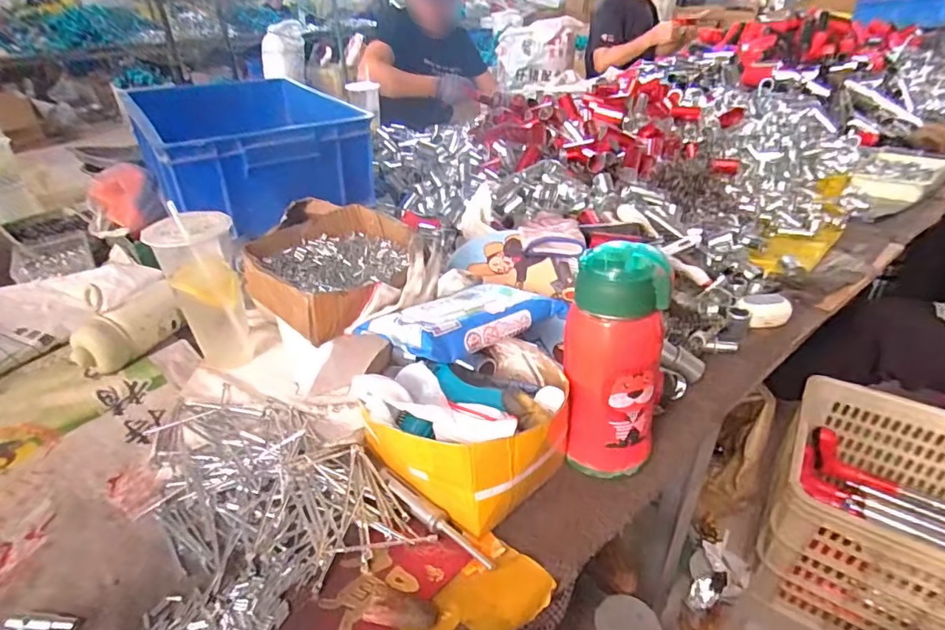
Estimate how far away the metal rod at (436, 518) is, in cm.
42.3
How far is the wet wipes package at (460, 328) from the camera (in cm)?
49.3
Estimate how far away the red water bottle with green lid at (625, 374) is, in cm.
43.0
